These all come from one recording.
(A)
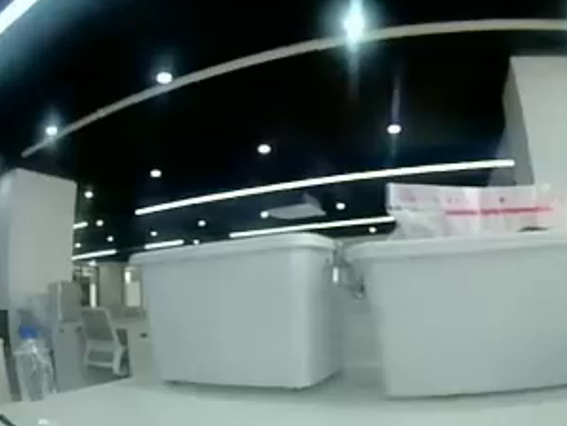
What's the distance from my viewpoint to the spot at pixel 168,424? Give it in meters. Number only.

0.490

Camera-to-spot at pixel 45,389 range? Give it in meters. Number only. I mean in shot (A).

0.495

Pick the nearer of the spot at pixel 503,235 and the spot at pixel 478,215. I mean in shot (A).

spot at pixel 503,235

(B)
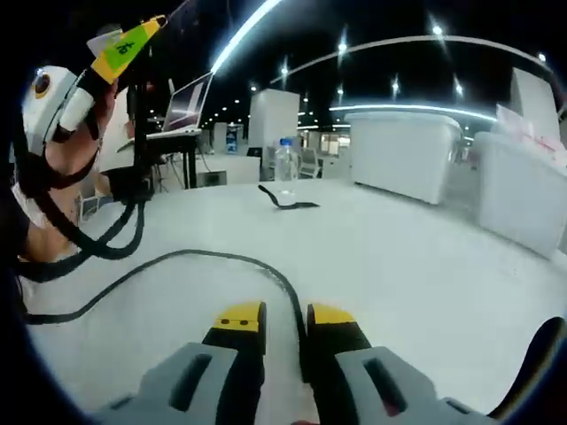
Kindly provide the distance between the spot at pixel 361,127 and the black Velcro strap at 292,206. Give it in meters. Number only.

0.443

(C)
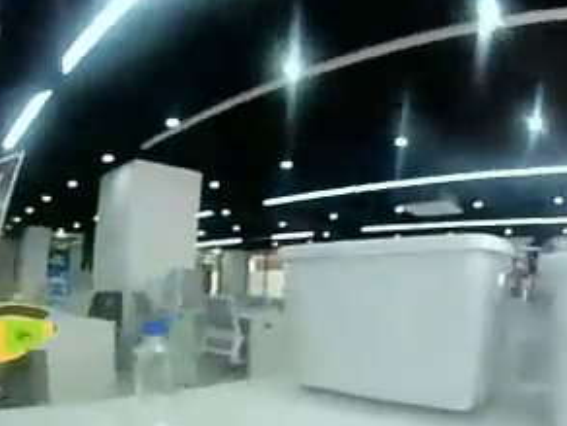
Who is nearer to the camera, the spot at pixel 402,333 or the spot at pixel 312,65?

spot at pixel 402,333

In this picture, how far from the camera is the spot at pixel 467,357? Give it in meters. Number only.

0.543

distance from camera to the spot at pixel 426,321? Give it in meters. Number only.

0.586

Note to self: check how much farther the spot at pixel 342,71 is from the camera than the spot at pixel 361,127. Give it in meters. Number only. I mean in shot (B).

2.464

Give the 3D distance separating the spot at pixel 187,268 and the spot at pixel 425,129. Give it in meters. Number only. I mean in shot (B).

0.621

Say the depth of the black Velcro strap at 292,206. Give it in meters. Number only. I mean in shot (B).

0.370

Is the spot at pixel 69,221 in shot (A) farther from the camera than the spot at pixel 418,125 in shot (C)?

yep

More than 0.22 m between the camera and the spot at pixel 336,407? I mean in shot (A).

yep

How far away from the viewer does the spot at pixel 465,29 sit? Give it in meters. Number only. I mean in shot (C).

2.337

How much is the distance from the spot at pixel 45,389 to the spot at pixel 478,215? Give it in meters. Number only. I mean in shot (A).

0.728

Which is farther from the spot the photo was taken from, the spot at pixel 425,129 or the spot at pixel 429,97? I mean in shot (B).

spot at pixel 429,97

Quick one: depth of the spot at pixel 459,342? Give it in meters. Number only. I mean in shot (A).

0.515

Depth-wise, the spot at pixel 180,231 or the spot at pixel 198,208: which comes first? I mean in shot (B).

spot at pixel 180,231

